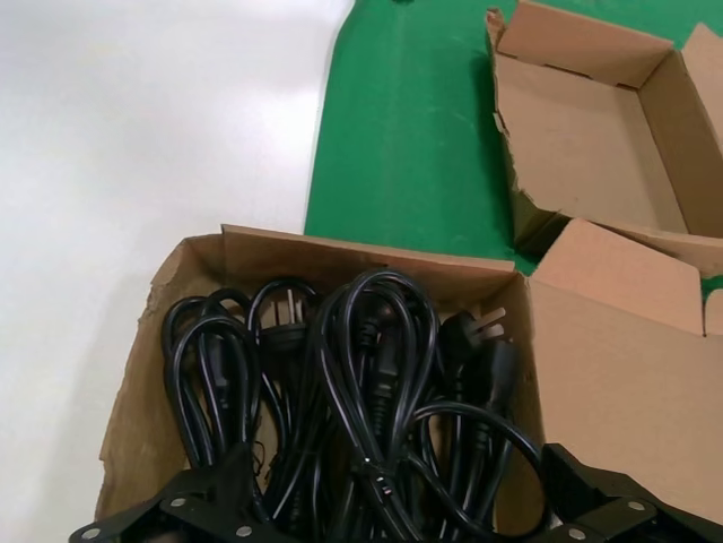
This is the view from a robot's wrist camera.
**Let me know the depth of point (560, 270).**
11.0 inches

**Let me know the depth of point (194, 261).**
10.2 inches

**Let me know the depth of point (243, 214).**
12.4 inches

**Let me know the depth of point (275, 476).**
8.8 inches

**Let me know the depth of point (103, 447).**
7.7 inches

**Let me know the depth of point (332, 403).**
7.4 inches

